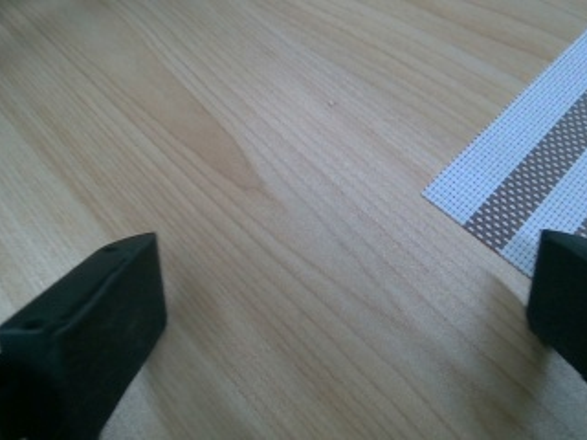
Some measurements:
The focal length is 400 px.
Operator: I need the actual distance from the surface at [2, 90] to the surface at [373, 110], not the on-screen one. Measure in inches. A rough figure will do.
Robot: The distance is about 5 inches.
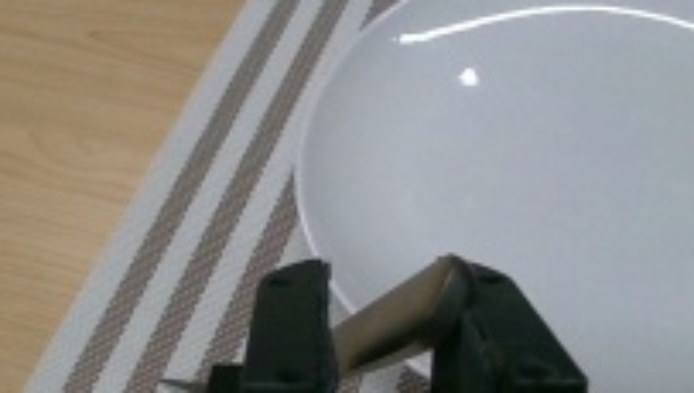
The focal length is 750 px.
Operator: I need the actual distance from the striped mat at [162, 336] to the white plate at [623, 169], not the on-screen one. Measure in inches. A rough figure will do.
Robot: The distance is about 7 inches.
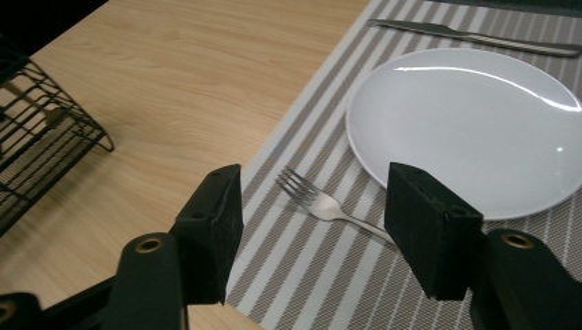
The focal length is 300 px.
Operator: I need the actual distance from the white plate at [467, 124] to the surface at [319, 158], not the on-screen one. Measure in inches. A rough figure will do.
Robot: The distance is about 6 inches.
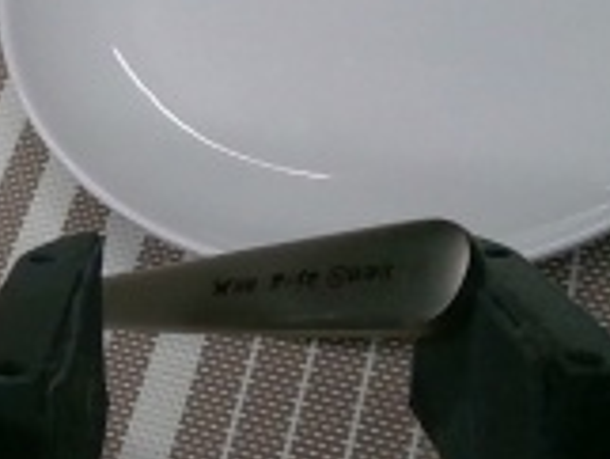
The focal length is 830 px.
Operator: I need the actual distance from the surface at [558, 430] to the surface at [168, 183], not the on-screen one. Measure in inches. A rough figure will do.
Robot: The distance is about 5 inches.
